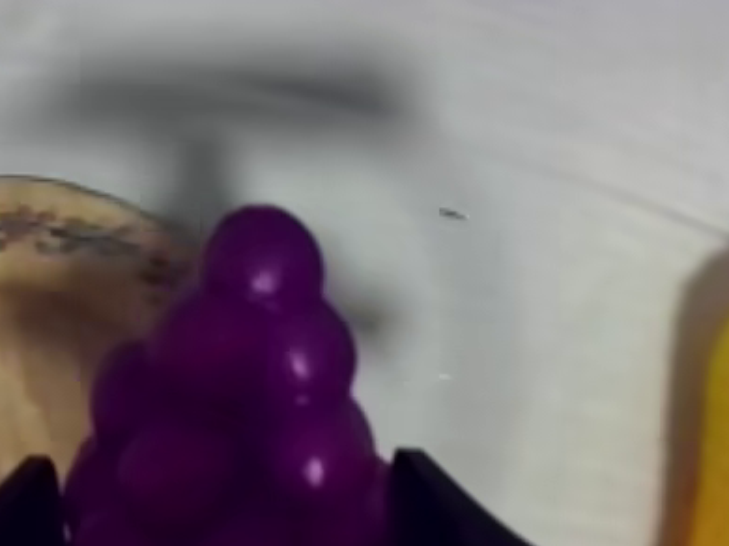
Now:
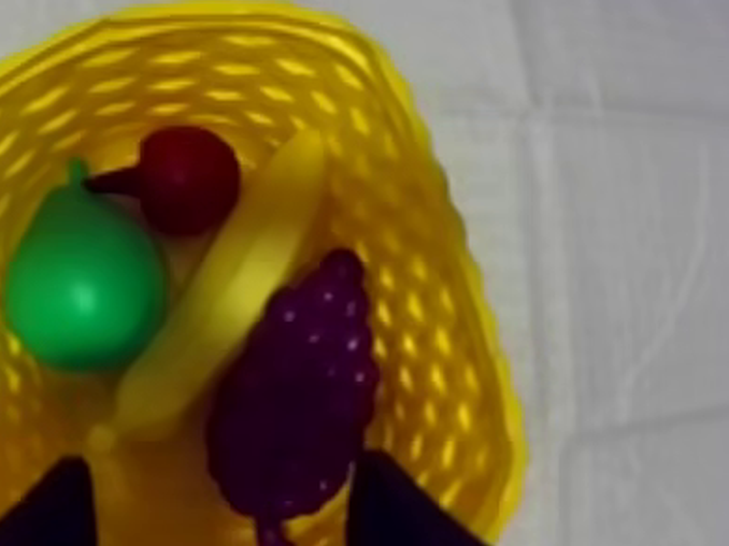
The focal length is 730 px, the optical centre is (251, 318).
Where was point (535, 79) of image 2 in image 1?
out of view
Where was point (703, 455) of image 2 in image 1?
out of view
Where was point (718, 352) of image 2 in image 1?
out of view
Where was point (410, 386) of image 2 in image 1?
out of view
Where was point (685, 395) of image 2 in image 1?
out of view
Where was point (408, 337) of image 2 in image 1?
out of view
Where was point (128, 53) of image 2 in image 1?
out of view
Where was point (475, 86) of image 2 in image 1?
out of view
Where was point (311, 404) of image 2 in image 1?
out of view
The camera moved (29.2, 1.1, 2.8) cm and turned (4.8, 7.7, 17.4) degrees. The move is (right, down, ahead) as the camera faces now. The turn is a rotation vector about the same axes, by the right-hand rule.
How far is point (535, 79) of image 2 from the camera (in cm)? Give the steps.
In image 1: out of view, so can't triangulate
Estimated depth ≈ 34.6 cm
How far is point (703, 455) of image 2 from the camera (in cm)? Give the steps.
In image 1: out of view, so can't triangulate
Estimated depth ≈ 35.0 cm
